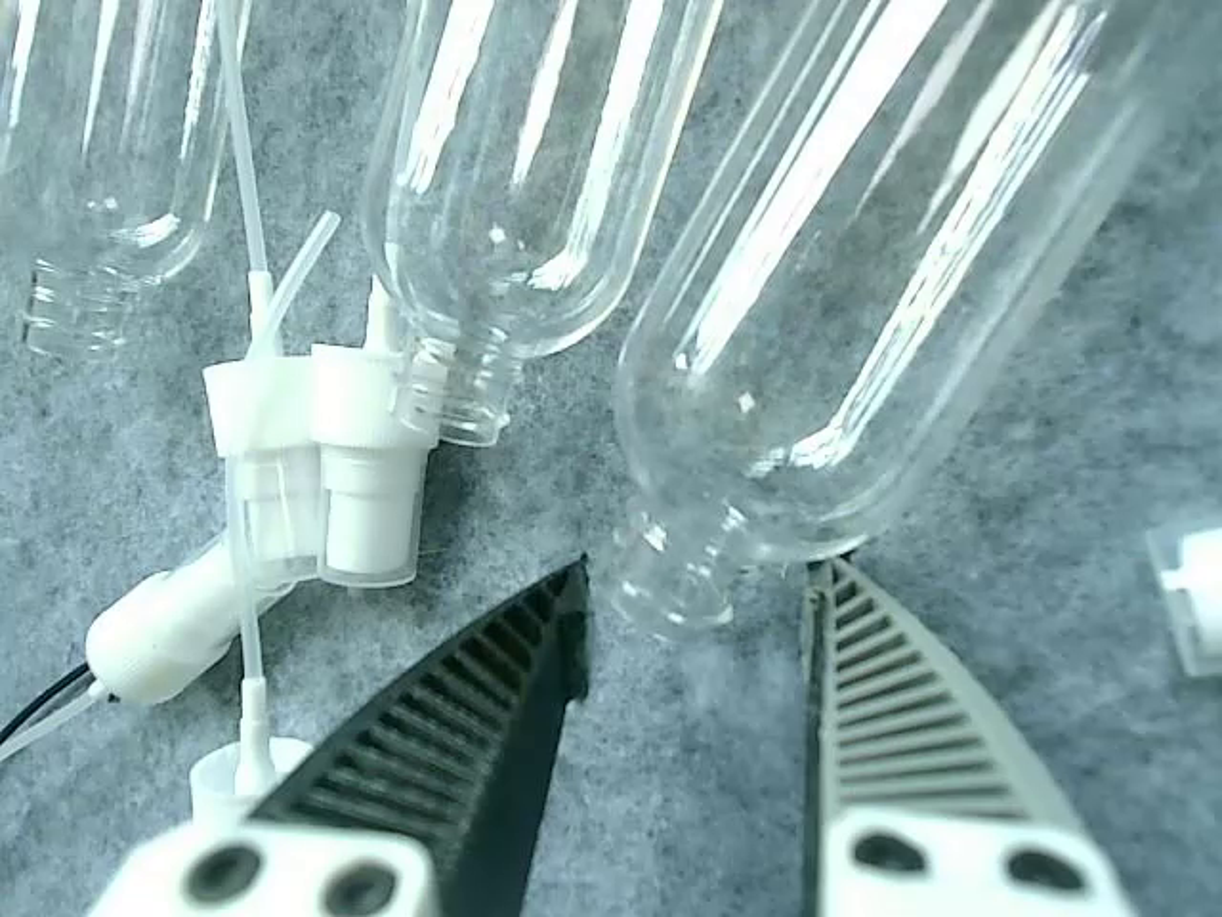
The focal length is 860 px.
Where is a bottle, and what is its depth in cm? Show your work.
Location: (919, 176)
Opposite edges: (720, 170), (1000, 364)
Apparent size = √((1000 − 720)² + (364 − 170)²) = 341 px
Physical size ≈ 4.7 cm
Distance from the camera = focal length × physical size ÷ apparent size = 860 × 4.7 ÷ 341 = 11.9 cm
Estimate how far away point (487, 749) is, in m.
0.094
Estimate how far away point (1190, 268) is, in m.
0.099
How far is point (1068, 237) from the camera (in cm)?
10.4
